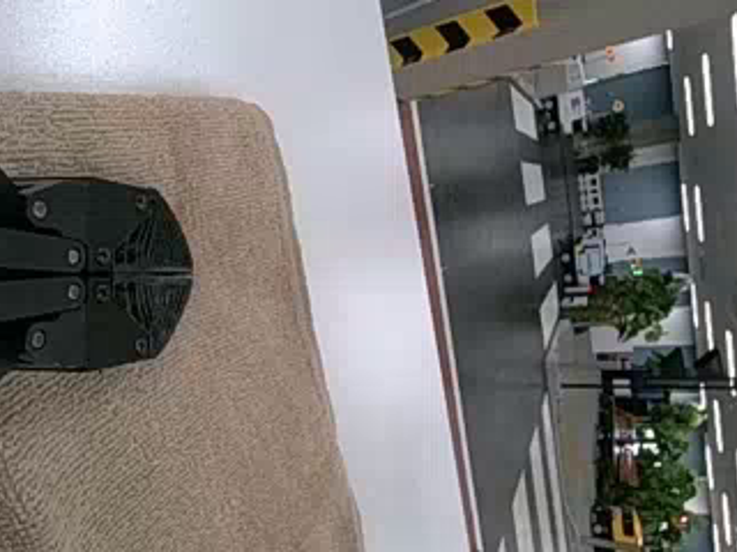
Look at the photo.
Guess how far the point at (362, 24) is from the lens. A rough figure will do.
About 41 cm
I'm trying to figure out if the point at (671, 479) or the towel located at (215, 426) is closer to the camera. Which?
The towel located at (215, 426)
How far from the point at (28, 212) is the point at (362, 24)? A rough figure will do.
About 35 cm
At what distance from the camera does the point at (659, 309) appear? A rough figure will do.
About 821 cm
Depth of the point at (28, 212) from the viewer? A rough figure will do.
About 13 cm
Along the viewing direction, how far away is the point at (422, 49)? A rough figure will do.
About 197 cm
